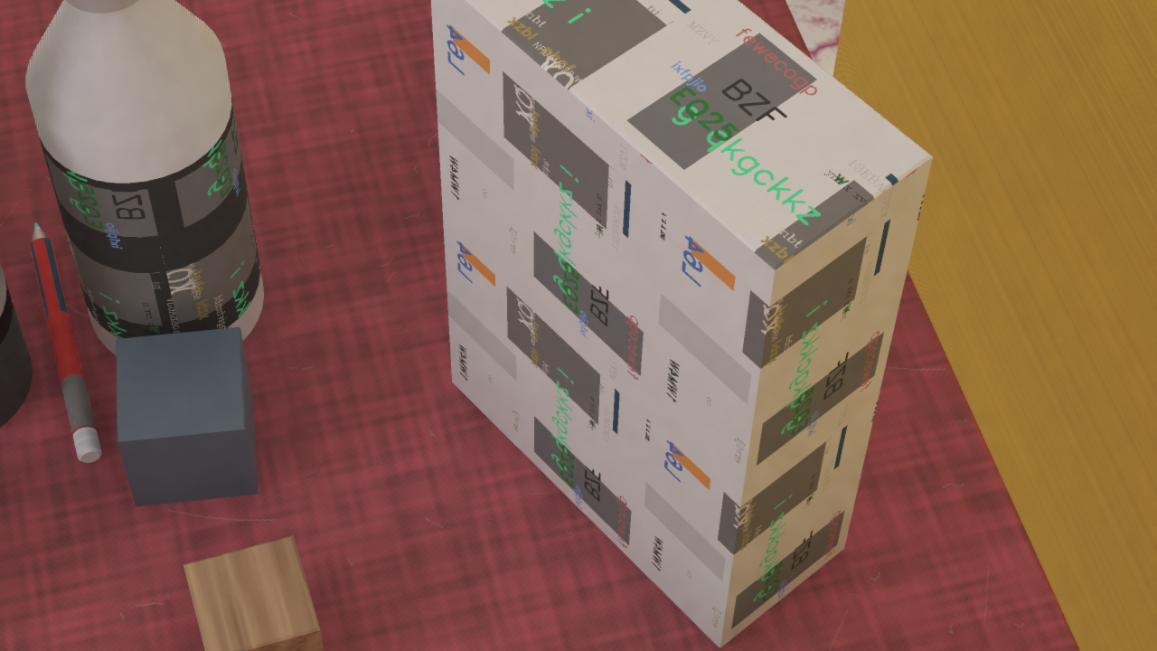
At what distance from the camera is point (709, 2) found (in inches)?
25.55

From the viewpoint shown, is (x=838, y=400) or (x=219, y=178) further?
(x=219, y=178)

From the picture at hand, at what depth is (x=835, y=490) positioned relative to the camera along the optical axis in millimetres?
745

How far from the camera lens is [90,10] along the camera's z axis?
27.73 inches

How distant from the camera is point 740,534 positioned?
0.709m

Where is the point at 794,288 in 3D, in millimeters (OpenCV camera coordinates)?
(60, -10, 610)

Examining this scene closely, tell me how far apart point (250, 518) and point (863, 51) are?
33.34 inches

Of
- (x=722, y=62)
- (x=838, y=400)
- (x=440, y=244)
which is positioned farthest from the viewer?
(x=440, y=244)

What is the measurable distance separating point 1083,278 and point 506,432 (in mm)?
533

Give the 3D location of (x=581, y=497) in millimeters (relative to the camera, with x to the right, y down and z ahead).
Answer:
(1, 62, 794)

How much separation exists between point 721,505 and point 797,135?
0.140 meters

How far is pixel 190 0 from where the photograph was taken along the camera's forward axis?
3.114ft

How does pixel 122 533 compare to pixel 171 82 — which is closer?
pixel 171 82

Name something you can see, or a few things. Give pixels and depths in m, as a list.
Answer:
- pen [64,348]: 0.830 m

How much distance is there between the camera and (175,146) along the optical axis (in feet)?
2.423

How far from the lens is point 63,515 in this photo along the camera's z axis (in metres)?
0.798

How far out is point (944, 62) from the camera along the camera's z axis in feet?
4.556

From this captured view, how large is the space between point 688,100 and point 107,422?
0.992 ft
